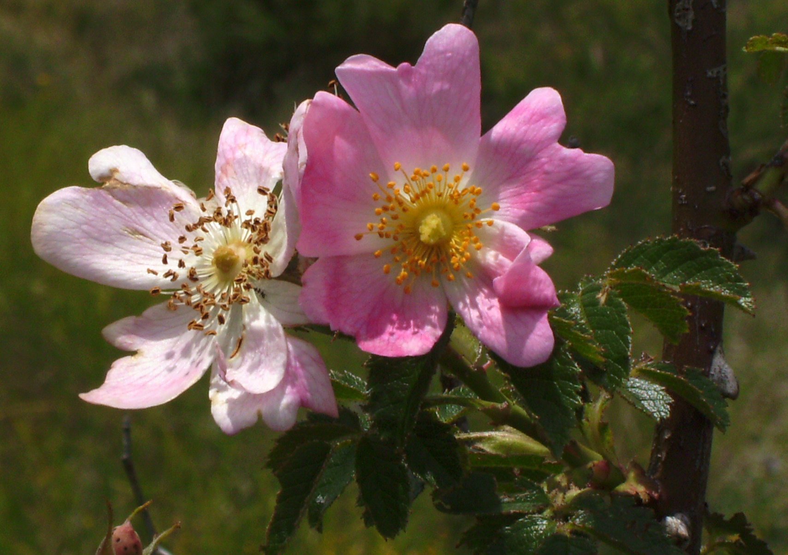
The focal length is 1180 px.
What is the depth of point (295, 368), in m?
0.151
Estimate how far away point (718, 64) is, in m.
0.166
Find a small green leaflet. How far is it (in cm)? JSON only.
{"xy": [681, 271], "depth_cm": 16.3}
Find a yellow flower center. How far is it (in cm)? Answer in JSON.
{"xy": [216, 258], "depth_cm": 17.4}
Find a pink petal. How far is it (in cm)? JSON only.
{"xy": [287, 196], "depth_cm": 15.0}
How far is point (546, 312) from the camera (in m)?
0.145
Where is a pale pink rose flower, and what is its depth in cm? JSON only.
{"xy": [435, 204], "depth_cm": 16.8}
